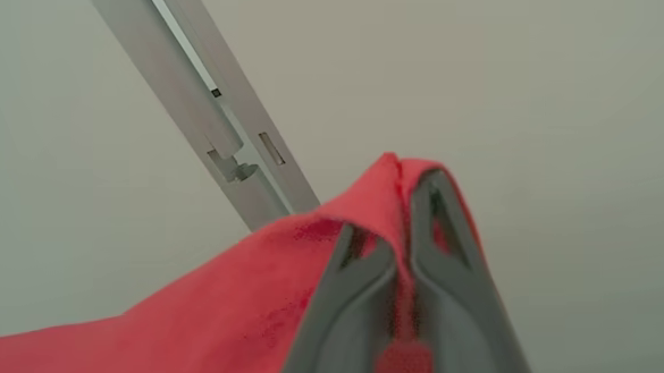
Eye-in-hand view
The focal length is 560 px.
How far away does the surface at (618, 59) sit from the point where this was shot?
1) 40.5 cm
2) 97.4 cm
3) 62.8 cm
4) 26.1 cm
1) 40.5 cm
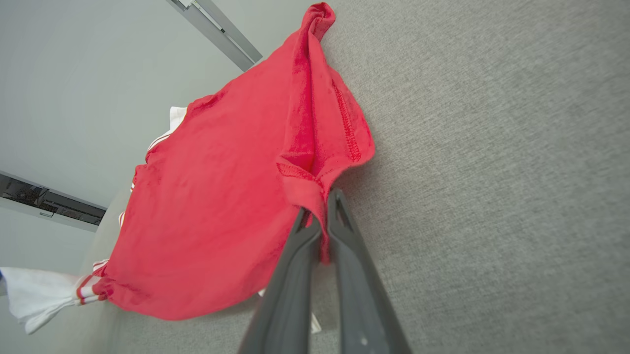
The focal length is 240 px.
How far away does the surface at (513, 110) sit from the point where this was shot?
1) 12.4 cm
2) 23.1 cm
1) 12.4 cm
